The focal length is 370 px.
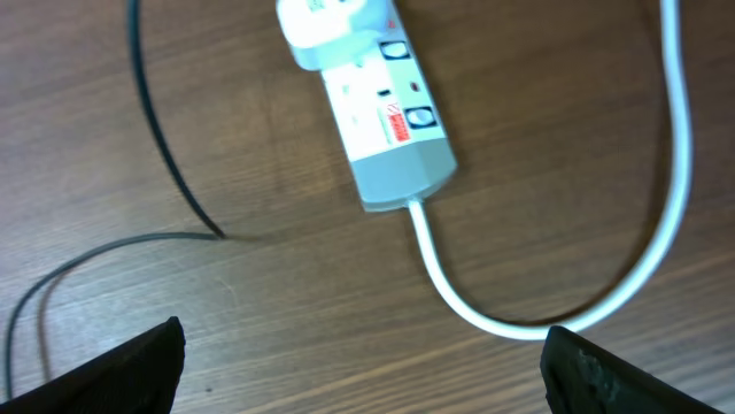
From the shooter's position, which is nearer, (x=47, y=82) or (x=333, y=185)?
(x=333, y=185)

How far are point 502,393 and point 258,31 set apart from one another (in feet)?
1.02

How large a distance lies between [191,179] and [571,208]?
0.26 m

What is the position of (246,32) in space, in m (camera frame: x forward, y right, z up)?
(0.297, -0.094, 0.139)

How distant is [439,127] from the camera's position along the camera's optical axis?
244 mm

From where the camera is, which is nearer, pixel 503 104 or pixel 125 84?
pixel 503 104

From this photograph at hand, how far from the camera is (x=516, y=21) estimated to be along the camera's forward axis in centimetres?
28.0

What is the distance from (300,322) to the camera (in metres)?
0.24

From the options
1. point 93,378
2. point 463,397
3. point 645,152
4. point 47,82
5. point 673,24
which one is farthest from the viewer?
point 47,82

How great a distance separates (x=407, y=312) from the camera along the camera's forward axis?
23.5 centimetres

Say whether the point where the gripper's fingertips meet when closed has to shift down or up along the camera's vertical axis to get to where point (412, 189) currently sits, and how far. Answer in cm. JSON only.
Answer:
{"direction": "up", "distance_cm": 4.5}

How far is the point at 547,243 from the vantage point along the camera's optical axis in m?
0.24

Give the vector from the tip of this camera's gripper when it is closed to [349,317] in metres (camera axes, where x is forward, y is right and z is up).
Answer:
(0.142, -0.009, -0.036)

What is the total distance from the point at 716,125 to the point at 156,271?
0.39 m

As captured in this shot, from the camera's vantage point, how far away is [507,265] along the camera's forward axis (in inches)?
9.33

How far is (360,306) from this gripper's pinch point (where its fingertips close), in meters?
0.15

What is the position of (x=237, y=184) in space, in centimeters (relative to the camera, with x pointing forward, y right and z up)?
(26.5, -9.0, 1.5)

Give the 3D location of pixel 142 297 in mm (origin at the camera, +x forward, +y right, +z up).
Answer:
(250, -149, -62)

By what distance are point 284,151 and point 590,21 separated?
24.7cm

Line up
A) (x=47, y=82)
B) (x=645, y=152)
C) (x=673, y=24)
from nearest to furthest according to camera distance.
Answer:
(x=645, y=152)
(x=673, y=24)
(x=47, y=82)

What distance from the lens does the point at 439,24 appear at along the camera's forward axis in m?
0.28

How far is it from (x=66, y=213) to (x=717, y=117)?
0.46 metres

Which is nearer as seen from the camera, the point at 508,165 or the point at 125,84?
the point at 508,165

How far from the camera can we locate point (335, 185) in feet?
0.85

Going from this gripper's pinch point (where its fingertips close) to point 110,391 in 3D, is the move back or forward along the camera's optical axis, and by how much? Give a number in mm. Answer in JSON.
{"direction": "back", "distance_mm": 26}

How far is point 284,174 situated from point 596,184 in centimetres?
21.1

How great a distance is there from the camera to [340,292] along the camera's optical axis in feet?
0.79
